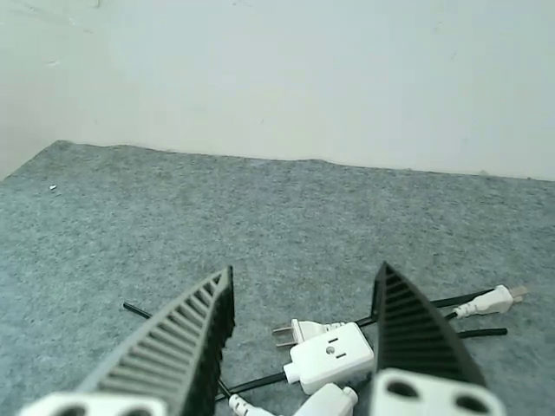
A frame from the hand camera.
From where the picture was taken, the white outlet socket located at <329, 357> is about 9.8 inches away.
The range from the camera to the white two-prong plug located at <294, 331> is 11.0 inches.
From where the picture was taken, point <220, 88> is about 17.8 inches away.
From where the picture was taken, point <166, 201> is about 17.0 inches away.
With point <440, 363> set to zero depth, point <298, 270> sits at 10.1 inches.
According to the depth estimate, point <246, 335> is 11.4 inches from the camera.
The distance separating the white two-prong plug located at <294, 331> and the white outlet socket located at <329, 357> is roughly 1.5 inches.
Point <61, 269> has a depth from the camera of 14.0 inches.
